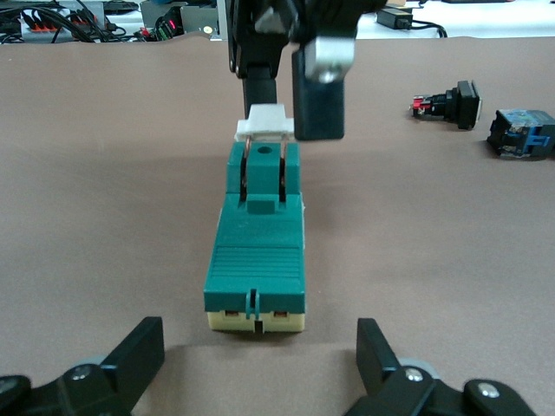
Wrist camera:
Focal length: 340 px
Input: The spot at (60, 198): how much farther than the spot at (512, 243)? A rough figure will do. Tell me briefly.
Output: Something like 0.04m.
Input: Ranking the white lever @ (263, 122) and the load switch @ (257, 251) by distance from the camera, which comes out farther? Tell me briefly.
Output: The white lever, by depth.
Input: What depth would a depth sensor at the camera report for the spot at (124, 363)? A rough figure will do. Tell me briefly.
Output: It's 0.12m away.
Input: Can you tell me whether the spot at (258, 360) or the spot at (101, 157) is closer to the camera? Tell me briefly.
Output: Going with the spot at (258, 360).
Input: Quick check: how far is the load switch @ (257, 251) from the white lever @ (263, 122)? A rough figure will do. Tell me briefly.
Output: Roughly 0.10m in a straight line.
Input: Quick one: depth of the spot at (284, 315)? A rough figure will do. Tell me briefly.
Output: Close to 0.15m.
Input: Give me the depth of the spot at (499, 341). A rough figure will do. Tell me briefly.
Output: Approximately 0.15m.
